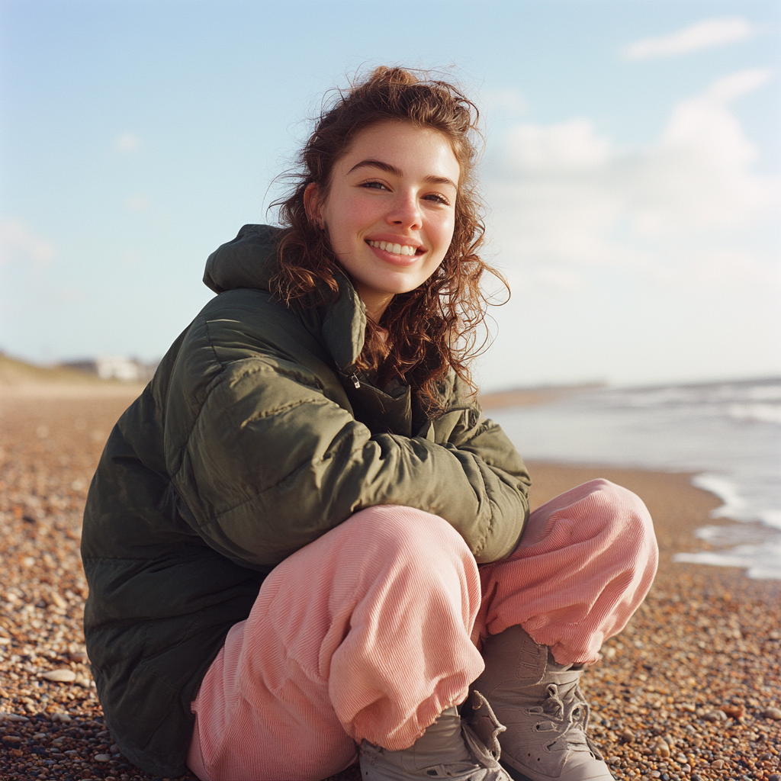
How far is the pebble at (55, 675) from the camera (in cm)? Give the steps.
Edge pixels: (39, 675), (76, 675)
Actual size ~ 14.9 cm
Size in the image = 76 - 39 = 37 px
Focal length ~ 740 px
Depth = focal length * actual size / size in the image = 740 * 14.9 / 37 = 298.0 cm
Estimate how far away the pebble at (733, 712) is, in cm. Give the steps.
Edge pixels: (719, 709), (743, 713)
Actual size ~ 9.9 cm
Size in the image = sqrt((743 - 719)**2 + (713 - 709)**2) = 24 px
Depth = focal length * actual size / size in the image = 740 * 9.9 / 24 = 305.2 cm
